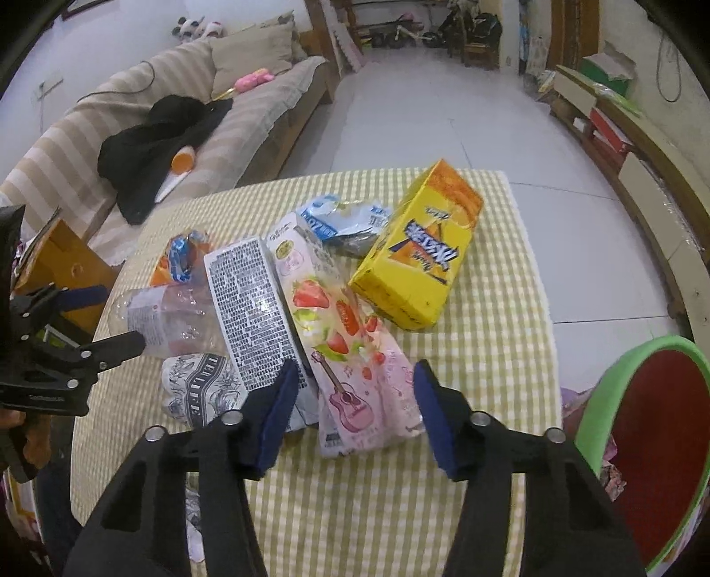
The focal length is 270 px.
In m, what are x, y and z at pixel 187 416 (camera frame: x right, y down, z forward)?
(-0.115, 0.080, 0.148)

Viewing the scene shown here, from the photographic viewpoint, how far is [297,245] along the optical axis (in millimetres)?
161

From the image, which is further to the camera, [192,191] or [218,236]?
[192,191]

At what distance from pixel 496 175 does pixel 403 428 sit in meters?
0.287

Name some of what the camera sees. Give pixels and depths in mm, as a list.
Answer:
- white carton [253, 302]: 138 mm
- pink strawberry pouch [355, 354]: 132 mm
- yellow box [417, 249]: 169 mm

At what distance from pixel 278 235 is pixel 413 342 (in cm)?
11.8

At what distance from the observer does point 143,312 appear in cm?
17.0

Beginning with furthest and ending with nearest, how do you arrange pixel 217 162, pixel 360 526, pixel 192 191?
pixel 217 162 > pixel 192 191 > pixel 360 526

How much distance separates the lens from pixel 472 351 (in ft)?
0.589

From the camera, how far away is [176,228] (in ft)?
1.057

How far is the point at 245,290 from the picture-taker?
139 millimetres

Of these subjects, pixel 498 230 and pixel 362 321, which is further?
pixel 498 230

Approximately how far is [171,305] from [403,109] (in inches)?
65.40

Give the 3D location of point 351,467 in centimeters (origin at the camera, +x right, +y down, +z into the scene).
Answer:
(-0.3, 11.1, 15.5)

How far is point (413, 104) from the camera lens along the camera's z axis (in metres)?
1.351

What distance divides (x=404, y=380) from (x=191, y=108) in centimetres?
115.9

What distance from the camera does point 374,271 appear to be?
15.6 cm

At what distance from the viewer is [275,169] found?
84.9cm
